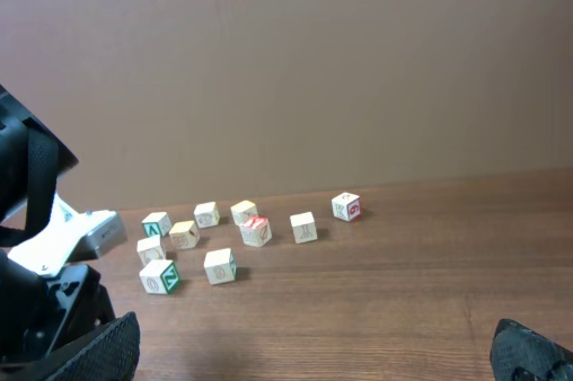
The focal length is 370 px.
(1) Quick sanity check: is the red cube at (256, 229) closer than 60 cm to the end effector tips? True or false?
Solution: true
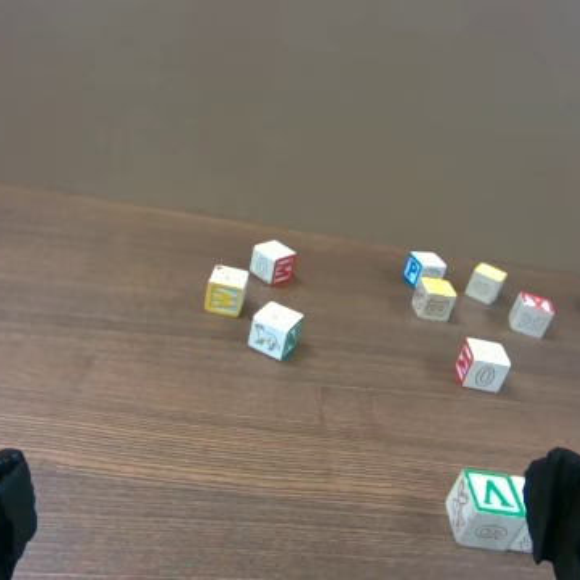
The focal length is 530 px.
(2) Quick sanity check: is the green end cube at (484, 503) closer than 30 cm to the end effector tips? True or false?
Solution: true
